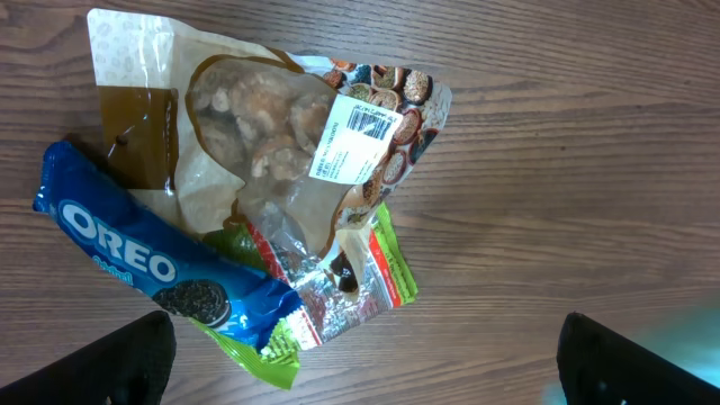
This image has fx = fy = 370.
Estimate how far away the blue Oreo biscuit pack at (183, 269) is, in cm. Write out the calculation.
Actual size ~ 17.8 cm
Edge pixels: (42, 177), (273, 328)
Size in the image = sqrt((273 - 42)**2 + (328 - 177)**2) = 276 px
Depth = focal length * actual size / size in the image = 370 * 17.8 / 276 = 23.9 cm
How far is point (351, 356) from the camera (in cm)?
35.4
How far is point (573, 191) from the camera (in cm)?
34.8
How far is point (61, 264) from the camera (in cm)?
27.1
